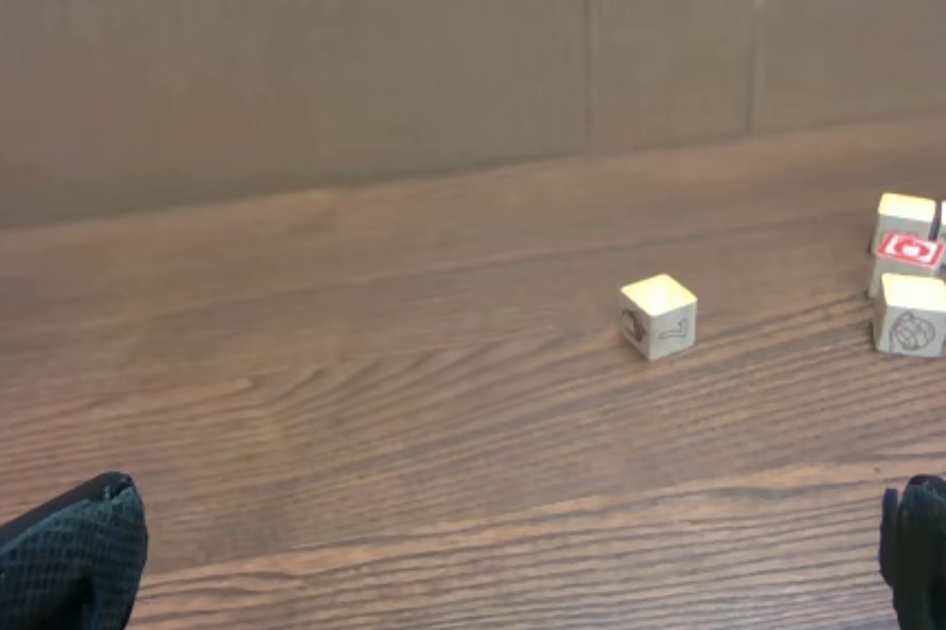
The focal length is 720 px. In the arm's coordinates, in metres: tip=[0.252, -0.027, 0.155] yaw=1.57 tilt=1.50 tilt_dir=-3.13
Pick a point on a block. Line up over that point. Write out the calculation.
Block: at (658, 302)
Going straight down, the gripper lands: below the image
Error right in the image ≈ 0.071 m
Error up in the image ≈ 0.248 m
Image right, in the arm's axes = (cos(yaw), sin(yaw)) = (cos(1.57), sin(1.57)) = (0.001, 1.000)
Image up, in the arm's axes = (-sin(yaw), cos(yaw)) = (-1.000, 0.001)
Move = error right × image right + error up × image up = 0.071 × (0.001, 1.000) + 0.248 × (-1.000, 0.001) = (-0.248, 0.071) m
Target = tip + move = (0.252, -0.027) + (-0.248, 0.071) = (0.004, 0.044) m
Distance to move = √((-0.248)² + 0.071²) = 0.258 m
Lined up before the move (within 0.02 m)? 0.258 ≥ 0.02, so no
